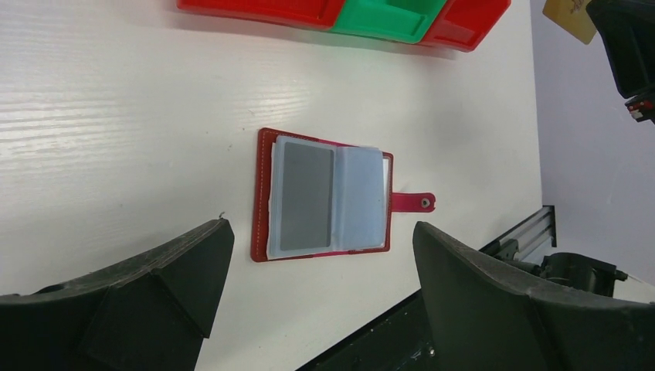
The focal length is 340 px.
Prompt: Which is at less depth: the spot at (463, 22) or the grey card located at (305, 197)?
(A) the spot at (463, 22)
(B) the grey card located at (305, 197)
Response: B

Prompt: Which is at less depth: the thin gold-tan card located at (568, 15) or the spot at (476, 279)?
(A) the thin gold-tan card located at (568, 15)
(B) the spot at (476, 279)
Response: B

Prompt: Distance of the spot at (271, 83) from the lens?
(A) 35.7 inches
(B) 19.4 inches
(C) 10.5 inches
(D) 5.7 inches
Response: C

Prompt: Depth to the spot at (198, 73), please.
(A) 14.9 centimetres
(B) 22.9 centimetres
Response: B

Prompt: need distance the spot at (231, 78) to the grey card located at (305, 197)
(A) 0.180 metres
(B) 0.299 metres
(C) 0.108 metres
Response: C

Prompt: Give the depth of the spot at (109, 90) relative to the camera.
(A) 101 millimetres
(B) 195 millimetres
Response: B

